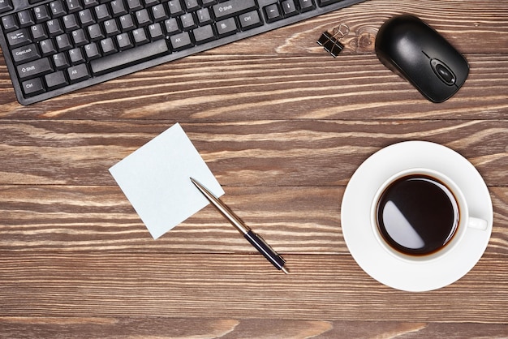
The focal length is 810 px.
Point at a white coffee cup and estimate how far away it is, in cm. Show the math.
Location: (422, 216)
Edges: (371, 212), (486, 220)
Size in pixels = √((486 − 371)² + (220 − 212)²) = 115 px
Physical size ≈ 12.2 cm
Distance = focal length × physical size / size in pixels = 810 × 12.2 / 115 = 85.9 cm
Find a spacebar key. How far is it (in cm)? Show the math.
Location: (128, 57)
Edges: (92, 68), (166, 45)
Size in pixels = √((166 − 92)² + (68 − 45)²) = 77 px
Physical size ≈ 8.3 cm
Distance = focal length × physical size / size in pixels = 810 × 8.3 / 77 = 87.3 cm
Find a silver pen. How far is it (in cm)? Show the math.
Location: (243, 229)
Edges: (191, 178), (288, 272)
Size in pixels = √((288 − 191)² + (272 − 178)²) = 135 px
Physical size ≈ 14.6 cm
Distance = focal length × physical size / size in pixels = 810 × 14.6 / 135 = 87.6 cm
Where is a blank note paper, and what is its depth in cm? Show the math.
Location: (165, 180)
Edges: (153, 238), (177, 123)
Size in pixels = √((177 − 153)² + (238 − 123)²) = 117 px
Physical size ≈ 12.7 cm
Distance = focal length × physical size / size in pixels = 810 × 12.7 / 117 = 87.9 cm
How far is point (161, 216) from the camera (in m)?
0.879
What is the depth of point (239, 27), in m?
0.849
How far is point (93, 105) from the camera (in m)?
0.877
